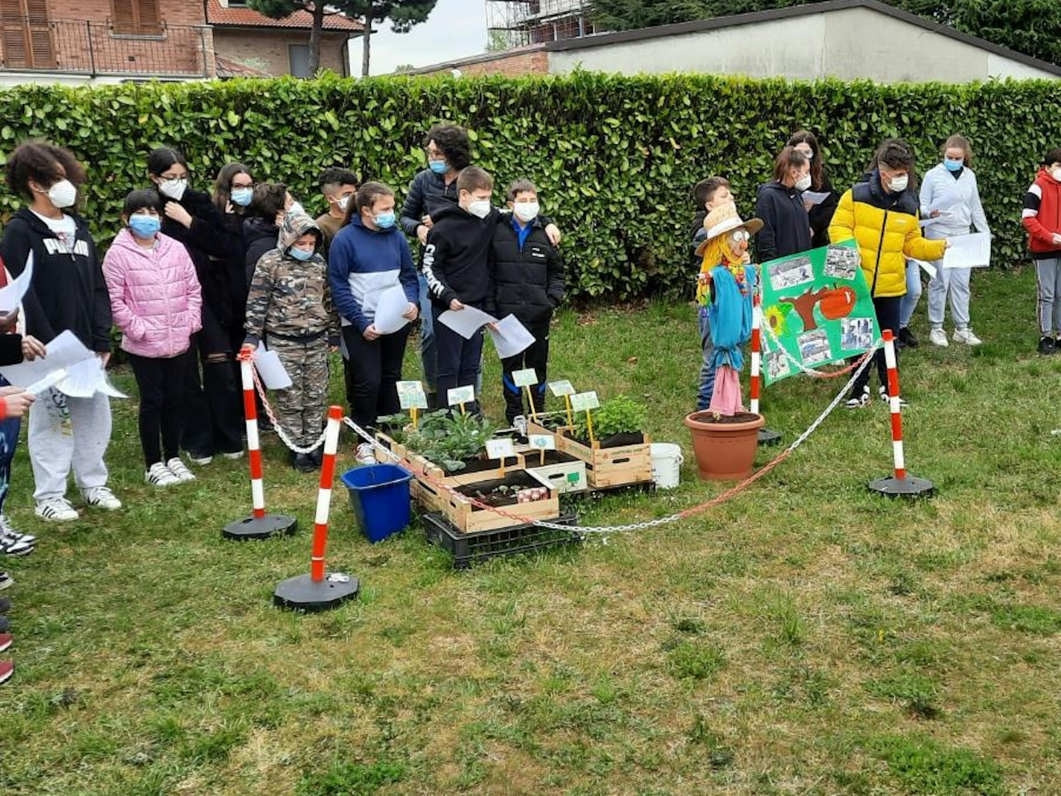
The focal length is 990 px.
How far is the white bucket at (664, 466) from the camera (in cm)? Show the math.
Endpoints: (666, 442), (666, 490)
True size ≈ 31.5 cm
Apparent size = 490 - 442 = 48 px
Distance = focal length * true size / apparent size = 990 * 31.5 / 48 = 649.7 cm
